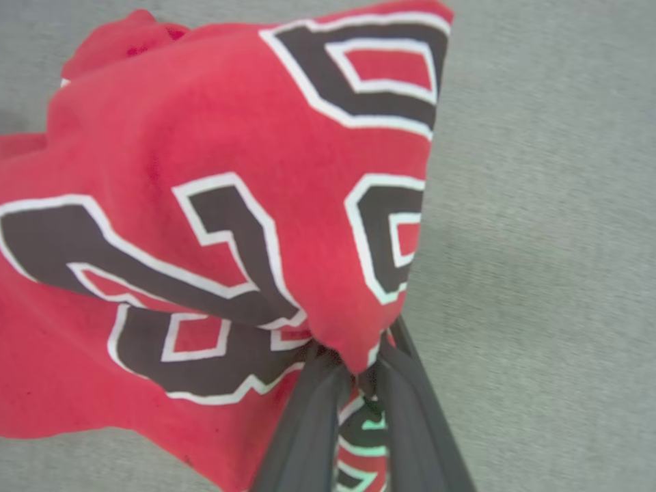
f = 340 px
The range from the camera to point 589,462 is 17.2 centimetres.
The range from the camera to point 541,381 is 17.8 centimetres.
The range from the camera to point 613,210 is 19.0 centimetres.
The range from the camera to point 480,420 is 17.5 centimetres.
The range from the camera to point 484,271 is 18.4 centimetres.
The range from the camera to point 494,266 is 18.5 centimetres.
